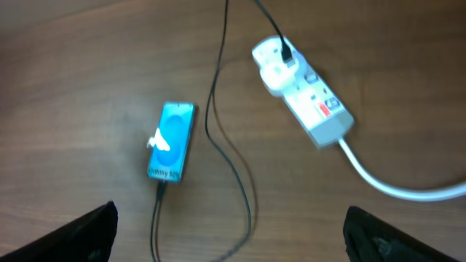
length estimate for the phone	145 mm
depth to the phone	432 mm
